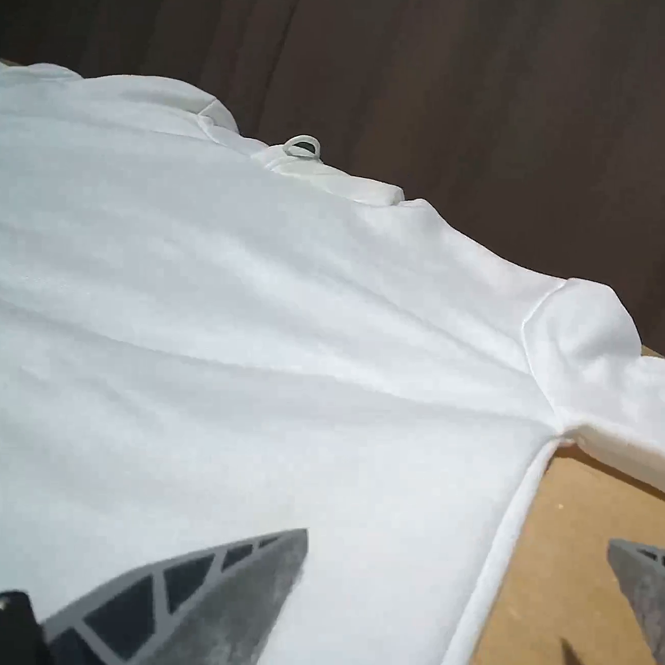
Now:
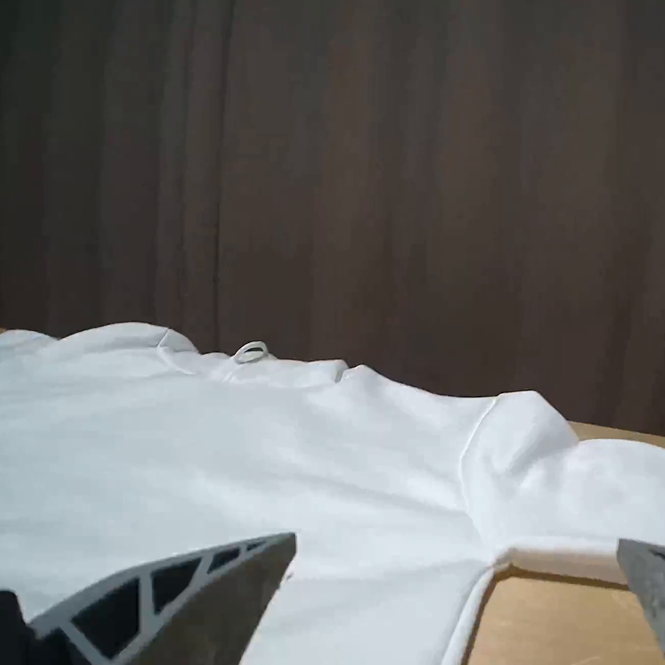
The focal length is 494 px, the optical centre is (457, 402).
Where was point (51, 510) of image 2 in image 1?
[45, 226]
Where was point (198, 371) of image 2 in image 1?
[239, 150]
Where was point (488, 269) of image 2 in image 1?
[557, 166]
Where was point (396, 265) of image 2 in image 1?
[462, 130]
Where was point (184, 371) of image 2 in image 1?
[224, 145]
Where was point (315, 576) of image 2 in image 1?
[364, 384]
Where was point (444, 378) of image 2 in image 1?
hidden
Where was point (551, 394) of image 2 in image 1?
hidden
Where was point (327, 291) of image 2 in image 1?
[380, 135]
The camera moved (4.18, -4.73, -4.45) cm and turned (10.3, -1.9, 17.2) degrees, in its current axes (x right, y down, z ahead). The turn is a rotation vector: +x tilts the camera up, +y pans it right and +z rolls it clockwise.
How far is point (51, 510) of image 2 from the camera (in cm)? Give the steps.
In image 1: (45, 226)
Lens distortion: too large to triangulate
Depth by eye ≈ 25.0 cm
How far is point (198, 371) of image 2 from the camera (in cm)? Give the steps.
In image 1: (239, 150)
Lens distortion: too large to triangulate
Depth by eye ≈ 46.5 cm
